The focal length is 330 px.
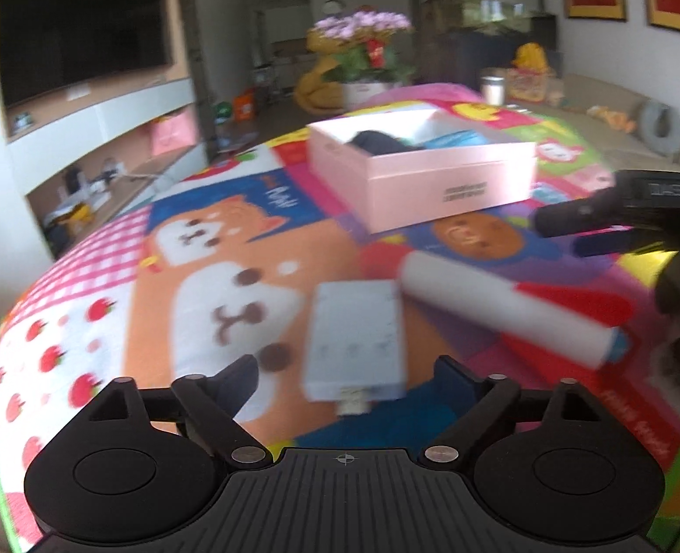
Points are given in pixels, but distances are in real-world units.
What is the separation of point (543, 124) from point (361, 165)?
60.4 cm

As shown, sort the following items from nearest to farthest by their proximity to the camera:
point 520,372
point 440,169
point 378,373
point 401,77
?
point 378,373 < point 520,372 < point 440,169 < point 401,77

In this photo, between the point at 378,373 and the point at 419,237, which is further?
the point at 419,237

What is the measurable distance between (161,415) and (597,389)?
0.203m

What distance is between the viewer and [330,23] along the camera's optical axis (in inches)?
42.83

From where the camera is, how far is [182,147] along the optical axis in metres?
1.963

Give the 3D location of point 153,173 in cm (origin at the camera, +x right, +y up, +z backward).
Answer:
(-103.6, 57.1, -154.4)

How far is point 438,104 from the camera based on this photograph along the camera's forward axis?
665 mm

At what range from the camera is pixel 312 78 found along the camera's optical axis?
1.731 m

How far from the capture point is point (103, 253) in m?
0.296

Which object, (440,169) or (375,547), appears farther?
(440,169)

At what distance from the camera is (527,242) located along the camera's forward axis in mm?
251

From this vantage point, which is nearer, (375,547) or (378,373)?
(375,547)

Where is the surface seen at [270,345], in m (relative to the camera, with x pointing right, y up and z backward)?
(-0.042, -0.041, -0.190)

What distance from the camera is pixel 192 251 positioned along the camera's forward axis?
28.8 centimetres

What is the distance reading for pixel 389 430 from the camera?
139mm

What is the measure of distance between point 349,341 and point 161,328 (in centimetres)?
14.8

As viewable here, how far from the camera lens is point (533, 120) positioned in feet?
1.958

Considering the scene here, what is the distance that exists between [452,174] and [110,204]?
1.574m

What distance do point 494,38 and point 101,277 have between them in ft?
8.551

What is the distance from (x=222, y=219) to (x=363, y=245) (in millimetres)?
165

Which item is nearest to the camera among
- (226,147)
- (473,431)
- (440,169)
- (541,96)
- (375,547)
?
(375,547)

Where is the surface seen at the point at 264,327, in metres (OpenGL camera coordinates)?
(-0.048, -0.032, -0.202)
